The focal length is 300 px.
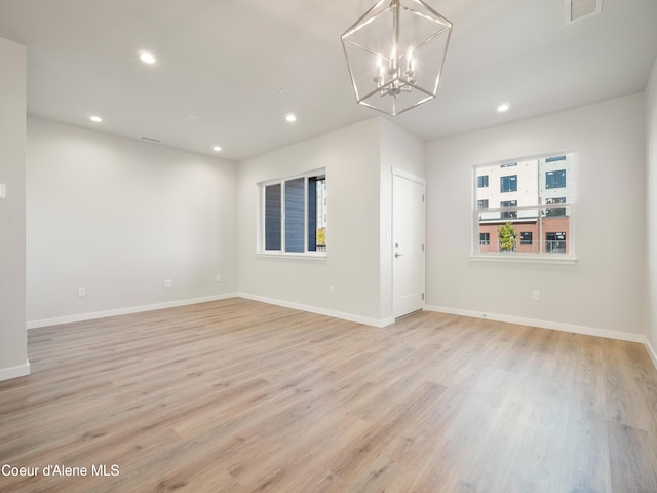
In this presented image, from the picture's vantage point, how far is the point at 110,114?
4055mm

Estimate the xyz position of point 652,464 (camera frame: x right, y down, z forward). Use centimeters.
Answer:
(170, 115, 159)

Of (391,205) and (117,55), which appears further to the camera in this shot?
(391,205)

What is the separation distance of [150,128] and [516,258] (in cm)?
569

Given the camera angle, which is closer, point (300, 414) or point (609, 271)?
point (300, 414)

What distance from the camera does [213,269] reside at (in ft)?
20.0

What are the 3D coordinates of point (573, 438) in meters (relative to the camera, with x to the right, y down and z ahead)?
(1.46, 1.14, 1.80)

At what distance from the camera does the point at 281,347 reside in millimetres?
3330

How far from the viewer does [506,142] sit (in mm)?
4309

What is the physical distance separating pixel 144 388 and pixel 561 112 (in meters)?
5.51

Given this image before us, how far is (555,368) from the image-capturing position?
9.10 ft

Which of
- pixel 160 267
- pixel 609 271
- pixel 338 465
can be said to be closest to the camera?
pixel 338 465

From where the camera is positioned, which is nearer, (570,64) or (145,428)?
(145,428)

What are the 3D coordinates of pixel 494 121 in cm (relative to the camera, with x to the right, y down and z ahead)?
(232, -174, 422)

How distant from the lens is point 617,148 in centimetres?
356

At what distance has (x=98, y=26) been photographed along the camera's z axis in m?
2.40

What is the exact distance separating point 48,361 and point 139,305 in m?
2.16

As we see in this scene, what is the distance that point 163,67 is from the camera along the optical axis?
2949 mm

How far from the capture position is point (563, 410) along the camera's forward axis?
2100mm

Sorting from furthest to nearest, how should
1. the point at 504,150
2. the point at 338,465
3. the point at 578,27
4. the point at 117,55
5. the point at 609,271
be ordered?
the point at 504,150, the point at 609,271, the point at 117,55, the point at 578,27, the point at 338,465

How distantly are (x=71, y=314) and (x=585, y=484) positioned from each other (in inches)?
229

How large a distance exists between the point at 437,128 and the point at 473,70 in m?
1.58

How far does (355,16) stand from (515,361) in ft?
11.0
